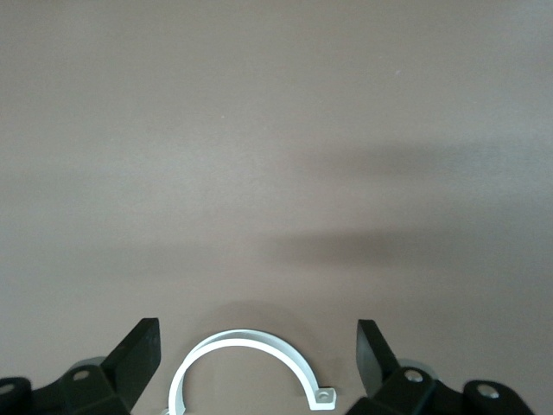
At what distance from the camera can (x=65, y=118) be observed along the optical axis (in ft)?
1.170

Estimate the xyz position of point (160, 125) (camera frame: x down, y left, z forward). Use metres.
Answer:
(-0.089, 0.124, 0.348)

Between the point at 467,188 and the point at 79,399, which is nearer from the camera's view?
the point at 79,399

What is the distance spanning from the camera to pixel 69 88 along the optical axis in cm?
35.2

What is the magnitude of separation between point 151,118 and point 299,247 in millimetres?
205

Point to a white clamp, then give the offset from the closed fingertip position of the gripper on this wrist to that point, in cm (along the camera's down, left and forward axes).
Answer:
(240, 342), offset (7.4, 3.0, 18.2)

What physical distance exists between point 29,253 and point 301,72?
0.363m

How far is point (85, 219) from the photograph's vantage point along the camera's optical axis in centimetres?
36.9

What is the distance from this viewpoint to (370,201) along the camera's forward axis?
1.109ft

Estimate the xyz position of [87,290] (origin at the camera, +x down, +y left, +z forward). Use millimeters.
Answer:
(90, 219, 380)

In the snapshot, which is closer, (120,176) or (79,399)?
(79,399)

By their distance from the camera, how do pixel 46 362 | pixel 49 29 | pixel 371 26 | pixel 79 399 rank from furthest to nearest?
1. pixel 46 362
2. pixel 49 29
3. pixel 371 26
4. pixel 79 399

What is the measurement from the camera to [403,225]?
33.8 cm

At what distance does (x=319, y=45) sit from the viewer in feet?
1.063

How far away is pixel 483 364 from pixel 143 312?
0.371m

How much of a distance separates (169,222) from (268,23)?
22.6 centimetres

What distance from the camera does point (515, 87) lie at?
31.2cm

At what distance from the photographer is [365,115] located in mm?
328
